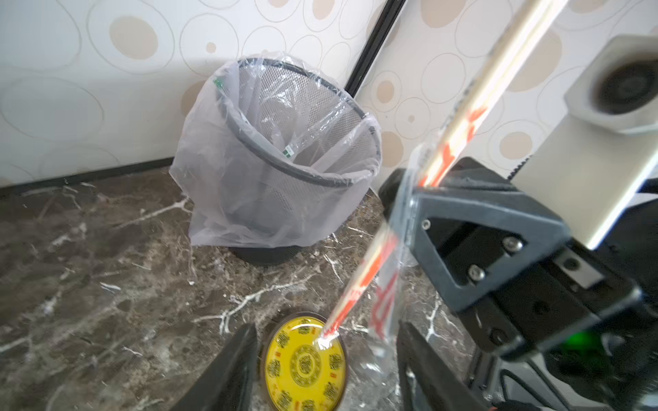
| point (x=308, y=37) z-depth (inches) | 20.5 |
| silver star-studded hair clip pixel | not in view |
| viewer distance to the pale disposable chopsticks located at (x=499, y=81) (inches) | 2.9 |
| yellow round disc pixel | (x=304, y=362) |
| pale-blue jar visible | false |
